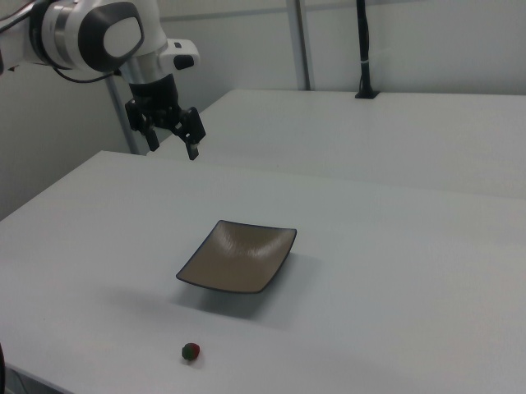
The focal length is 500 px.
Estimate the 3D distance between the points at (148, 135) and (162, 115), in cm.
8.0
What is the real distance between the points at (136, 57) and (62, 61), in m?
0.111
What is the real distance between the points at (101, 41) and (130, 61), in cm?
10.5
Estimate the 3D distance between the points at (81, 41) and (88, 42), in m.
0.008
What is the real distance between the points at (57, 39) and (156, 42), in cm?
15.1
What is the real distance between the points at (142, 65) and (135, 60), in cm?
1.3
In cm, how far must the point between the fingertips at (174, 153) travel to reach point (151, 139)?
5.1
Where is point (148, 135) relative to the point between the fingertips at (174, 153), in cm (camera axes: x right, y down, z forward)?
-4.8, -3.2, -0.9
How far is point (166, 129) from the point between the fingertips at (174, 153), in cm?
6.4
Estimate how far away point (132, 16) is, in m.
0.706
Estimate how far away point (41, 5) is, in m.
0.708
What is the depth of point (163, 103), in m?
0.840
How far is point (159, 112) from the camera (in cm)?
87.4
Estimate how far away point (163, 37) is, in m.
0.790
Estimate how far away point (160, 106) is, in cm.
83.9
